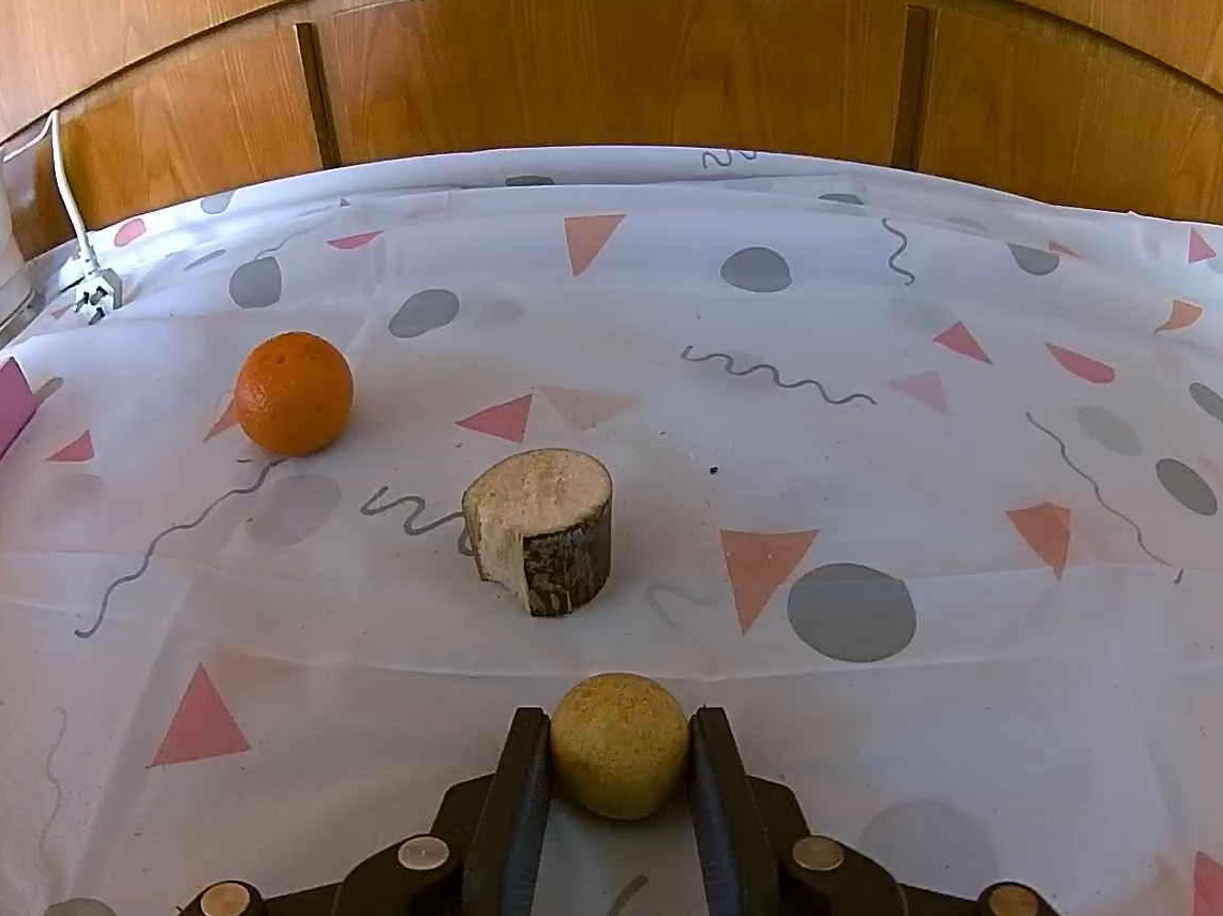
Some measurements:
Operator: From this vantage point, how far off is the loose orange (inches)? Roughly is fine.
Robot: 7
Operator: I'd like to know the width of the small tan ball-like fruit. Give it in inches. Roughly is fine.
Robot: 1
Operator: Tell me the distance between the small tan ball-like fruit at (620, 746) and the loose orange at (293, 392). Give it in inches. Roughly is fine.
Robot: 6
